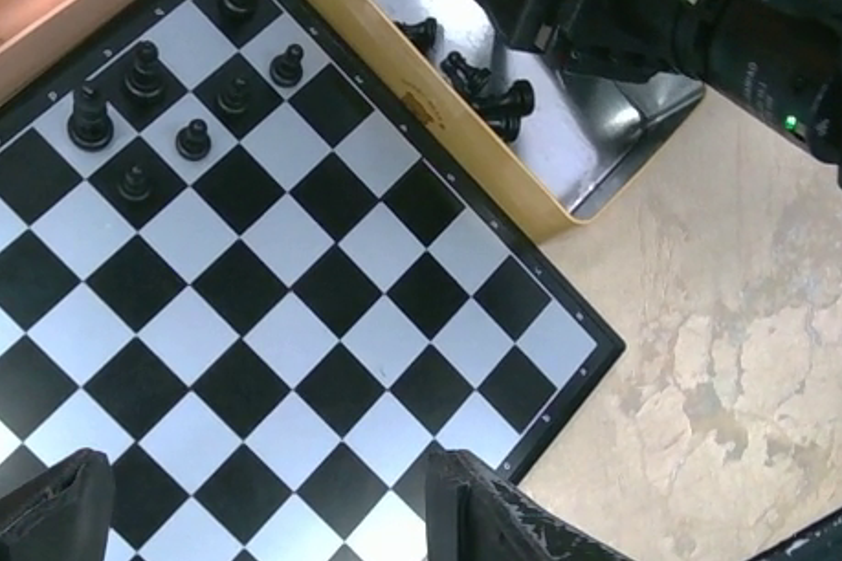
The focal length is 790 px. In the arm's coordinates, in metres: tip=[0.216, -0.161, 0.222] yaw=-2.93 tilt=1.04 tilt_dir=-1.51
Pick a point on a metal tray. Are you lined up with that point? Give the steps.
Metal tray: at (602, 123)
Spot straight below the gripper: (181, 476)
Offset right in the image ≈ 0.220 m
Offset up in the image ≈ 0.192 m
Image right, in the arm's axes = (cos(yaw), sin(yaw)) = (cos(-2.93), sin(-2.93)) = (-0.978, -0.210)
Image up, in the arm's axes = (-sin(yaw), cos(yaw)) = (0.210, -0.978)
Move = offset right × image right + offset up × image up = 0.220 × (-0.978, -0.210) + 0.192 × (0.210, -0.978) = (-0.175, -0.234) m
New position = tip + move = (0.216, -0.161) + (-0.175, -0.234) = (0.041, -0.395) m
Length of the move = √((-0.175)² + (-0.234)²) = 0.292 m
Lined up (within 0.02 m)? 0.292 ≥ 0.02, so no
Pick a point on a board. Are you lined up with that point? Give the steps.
Board: at (294, 321)
Spot straight below the gripper: (181, 476)
Offset right in the image ≈ 0.046 m
Offset up in the image ≈ 0.069 m
Image right, in the arm's axes = (cos(yaw), sin(yaw)) = (cos(-2.93), sin(-2.93)) = (-0.978, -0.210)
Image up, in the arm's axes = (-sin(yaw), cos(yaw)) = (0.210, -0.978)
Move = offset right × image right + offset up × image up = 0.046 × (-0.978, -0.210) + 0.069 × (0.210, -0.978) = (-0.030, -0.077) m
New position = tip + move = (0.216, -0.161) + (-0.030, -0.077) = (0.186, -0.238) m
Length of the move = √((-0.030)² + (-0.077)²) = 0.083 m
Lined up (within 0.02 m)? 0.083 ≥ 0.02, so no
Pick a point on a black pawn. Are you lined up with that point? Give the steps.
Black pawn: at (191, 134)
Spot straight below the gripper: (181, 476)
Offset right in the image ≈ -0.004 m
Offset up in the image ≈ 0.142 m
Image right, in the arm's axes = (cos(yaw), sin(yaw)) = (cos(-2.93), sin(-2.93)) = (-0.978, -0.210)
Image up, in the arm's axes = (-sin(yaw), cos(yaw)) = (0.210, -0.978)
Move = offset right × image right + offset up × image up = -0.004 × (-0.978, -0.210) + 0.142 × (0.210, -0.978) = (0.034, -0.138) m
New position = tip + move = (0.216, -0.161) + (0.034, -0.138) = (0.250, -0.299) m
Length of the move = √(0.034² + (-0.138)²) = 0.142 m
Lined up (within 0.02 m)? 0.142 ≥ 0.02, so no
